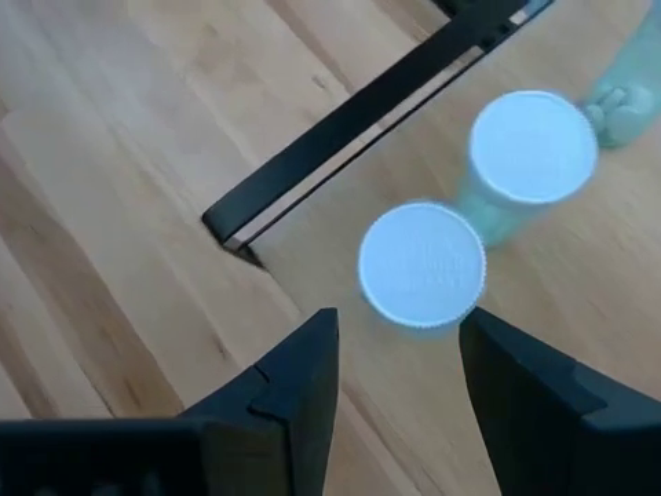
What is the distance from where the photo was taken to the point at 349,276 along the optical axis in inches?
6.04

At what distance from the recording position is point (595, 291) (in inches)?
5.58

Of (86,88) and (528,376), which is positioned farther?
(86,88)

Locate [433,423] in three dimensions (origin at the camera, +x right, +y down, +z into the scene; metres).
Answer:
(0.033, 0.056, 0.140)

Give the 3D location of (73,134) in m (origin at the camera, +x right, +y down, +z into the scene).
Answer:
(-0.195, -0.086, 0.353)

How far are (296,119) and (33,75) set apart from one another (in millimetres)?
218

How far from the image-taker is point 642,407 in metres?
0.057

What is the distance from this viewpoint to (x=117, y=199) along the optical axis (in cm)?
33.7

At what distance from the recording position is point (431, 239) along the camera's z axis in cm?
8.9

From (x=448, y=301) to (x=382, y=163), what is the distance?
0.084 meters

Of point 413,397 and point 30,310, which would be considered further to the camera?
point 30,310

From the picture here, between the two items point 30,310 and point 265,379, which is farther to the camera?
point 30,310

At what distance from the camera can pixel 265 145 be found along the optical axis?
32.8 centimetres

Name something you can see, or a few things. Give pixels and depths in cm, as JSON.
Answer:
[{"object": "white cap", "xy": [422, 265], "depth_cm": 8.8}]

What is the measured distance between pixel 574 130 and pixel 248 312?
0.250m

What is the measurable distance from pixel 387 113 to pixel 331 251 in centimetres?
5.1

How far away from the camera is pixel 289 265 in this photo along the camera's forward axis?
157 millimetres

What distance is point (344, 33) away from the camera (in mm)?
336
